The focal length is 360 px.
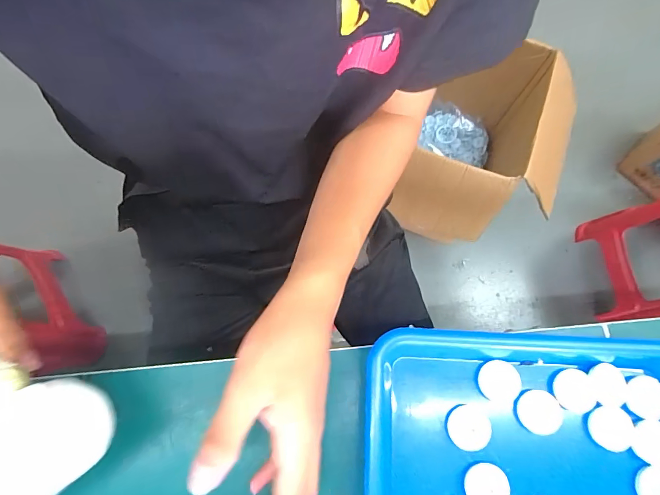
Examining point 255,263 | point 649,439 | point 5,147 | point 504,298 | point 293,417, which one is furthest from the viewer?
point 504,298

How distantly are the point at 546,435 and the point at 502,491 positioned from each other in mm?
54

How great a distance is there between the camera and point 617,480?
0.812 feet

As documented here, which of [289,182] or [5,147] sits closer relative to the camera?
[289,182]

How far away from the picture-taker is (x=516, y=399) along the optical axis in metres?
0.27

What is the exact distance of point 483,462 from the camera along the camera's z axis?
256 mm

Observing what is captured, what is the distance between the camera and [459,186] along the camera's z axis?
0.72 m

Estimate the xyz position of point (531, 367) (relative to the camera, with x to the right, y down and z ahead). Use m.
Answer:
(0.162, 0.097, 0.275)

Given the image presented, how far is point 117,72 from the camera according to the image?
9.04 inches

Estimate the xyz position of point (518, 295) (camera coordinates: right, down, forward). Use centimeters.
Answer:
(57.0, 14.5, 104.9)

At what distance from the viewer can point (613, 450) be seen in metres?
0.25

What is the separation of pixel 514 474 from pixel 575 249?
1071mm

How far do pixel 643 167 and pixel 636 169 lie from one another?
0.02m

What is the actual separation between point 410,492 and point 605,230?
109.2cm

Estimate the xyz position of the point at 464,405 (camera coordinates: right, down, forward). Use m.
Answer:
(0.106, 0.125, 0.272)

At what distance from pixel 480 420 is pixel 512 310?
2.862ft

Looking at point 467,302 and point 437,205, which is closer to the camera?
point 437,205

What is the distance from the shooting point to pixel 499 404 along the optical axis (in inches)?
10.63

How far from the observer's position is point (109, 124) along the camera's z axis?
27.9cm

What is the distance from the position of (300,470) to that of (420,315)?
344mm

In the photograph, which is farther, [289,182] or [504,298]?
[504,298]

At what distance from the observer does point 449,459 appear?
0.26 meters

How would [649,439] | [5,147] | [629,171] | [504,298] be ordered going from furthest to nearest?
[629,171] > [504,298] > [5,147] > [649,439]
